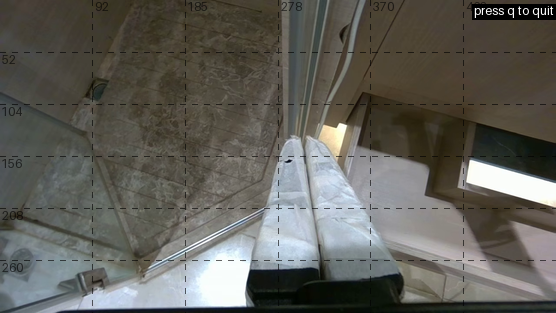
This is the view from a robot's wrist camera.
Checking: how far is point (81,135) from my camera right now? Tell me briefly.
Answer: It's 97.4 centimeters away.
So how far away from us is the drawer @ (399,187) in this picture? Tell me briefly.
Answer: Approximately 77.9 centimeters.
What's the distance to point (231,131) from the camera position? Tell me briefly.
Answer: Around 105.6 centimeters.
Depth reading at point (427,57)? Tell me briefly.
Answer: That's 45.7 centimeters.
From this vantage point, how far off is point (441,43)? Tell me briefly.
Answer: 41.7 centimeters, roughly.
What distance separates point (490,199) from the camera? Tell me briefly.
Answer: Approximately 67.3 centimeters.
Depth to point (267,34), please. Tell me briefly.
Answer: 115.8 centimeters.
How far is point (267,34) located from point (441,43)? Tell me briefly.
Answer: The distance is about 86.4 centimeters.
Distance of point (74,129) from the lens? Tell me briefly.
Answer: 95.4 centimeters or so.
